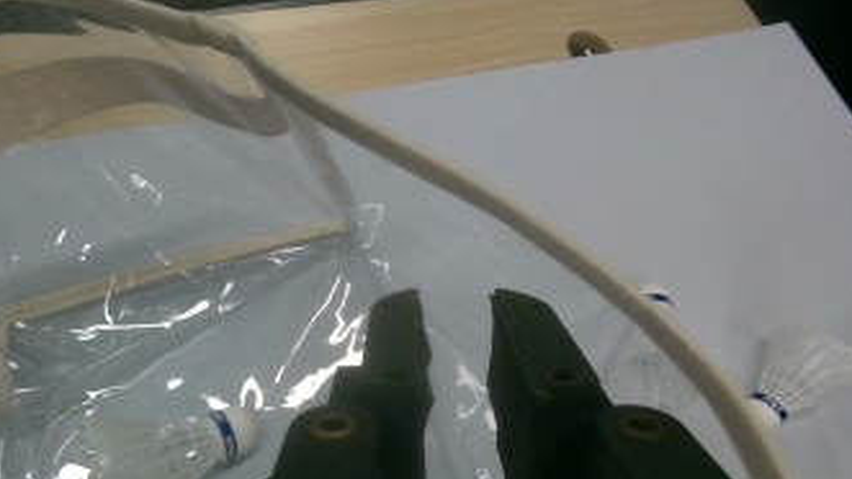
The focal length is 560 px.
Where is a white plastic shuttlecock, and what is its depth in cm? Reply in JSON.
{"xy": [812, 366], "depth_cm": 37.1}
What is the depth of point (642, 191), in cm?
44.1
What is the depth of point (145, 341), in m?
0.299
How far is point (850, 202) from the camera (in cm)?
50.9
